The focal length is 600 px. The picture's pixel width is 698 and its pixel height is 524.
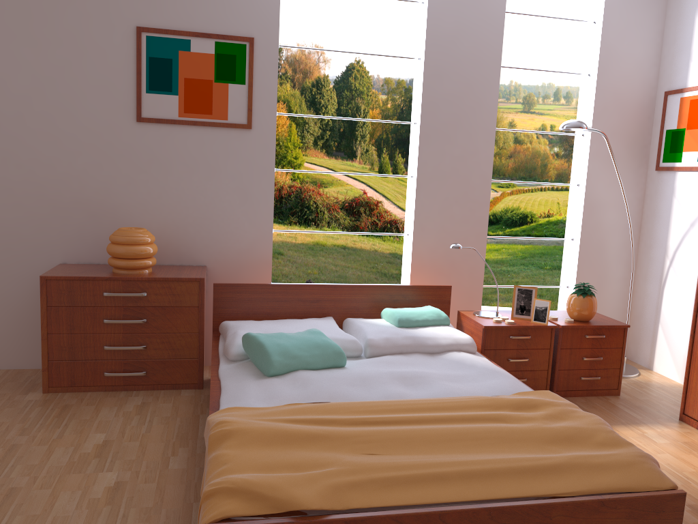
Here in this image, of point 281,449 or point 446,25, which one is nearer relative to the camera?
point 281,449

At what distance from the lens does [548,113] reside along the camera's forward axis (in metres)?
5.78

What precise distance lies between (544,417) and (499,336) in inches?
43.2

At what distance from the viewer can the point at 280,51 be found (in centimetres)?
552

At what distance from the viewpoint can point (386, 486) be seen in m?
1.74

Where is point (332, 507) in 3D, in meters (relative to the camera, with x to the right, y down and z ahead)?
(-0.04, 0.67, 1.64)

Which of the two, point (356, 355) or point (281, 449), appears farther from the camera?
point (356, 355)

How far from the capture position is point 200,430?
9.15 ft

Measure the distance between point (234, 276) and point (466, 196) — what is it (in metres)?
1.56

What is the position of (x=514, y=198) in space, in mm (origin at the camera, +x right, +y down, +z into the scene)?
(1621, -618, 5927)

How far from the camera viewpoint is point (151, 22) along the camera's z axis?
11.0 ft

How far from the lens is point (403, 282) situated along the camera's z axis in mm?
4036

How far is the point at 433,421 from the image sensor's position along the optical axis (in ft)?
7.15

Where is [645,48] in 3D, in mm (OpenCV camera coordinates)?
(1967, -1414, 4014)

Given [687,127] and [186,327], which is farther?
[687,127]

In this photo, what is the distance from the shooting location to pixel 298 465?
1.83 metres

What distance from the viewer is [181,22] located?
3.40m

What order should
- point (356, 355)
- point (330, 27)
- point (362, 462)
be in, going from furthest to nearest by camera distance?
point (330, 27) → point (356, 355) → point (362, 462)

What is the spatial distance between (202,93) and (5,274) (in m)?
1.51

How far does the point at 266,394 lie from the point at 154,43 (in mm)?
2132

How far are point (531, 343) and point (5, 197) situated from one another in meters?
3.03

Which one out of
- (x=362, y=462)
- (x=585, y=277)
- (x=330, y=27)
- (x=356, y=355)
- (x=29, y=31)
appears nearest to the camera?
(x=362, y=462)

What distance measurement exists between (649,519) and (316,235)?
4.35 metres
